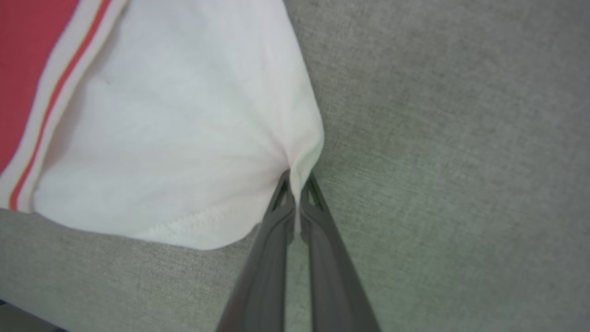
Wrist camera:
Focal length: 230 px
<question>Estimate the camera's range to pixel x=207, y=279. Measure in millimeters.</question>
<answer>100 millimeters</answer>
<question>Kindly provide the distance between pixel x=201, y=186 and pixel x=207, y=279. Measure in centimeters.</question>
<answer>4.4 centimeters</answer>
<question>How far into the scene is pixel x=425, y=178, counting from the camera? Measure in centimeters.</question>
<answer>9.5 centimeters</answer>
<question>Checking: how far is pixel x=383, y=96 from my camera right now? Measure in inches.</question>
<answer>3.5 inches</answer>
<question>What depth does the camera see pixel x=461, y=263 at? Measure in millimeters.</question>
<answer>103 millimeters</answer>
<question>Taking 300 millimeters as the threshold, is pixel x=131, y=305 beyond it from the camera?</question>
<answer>No</answer>
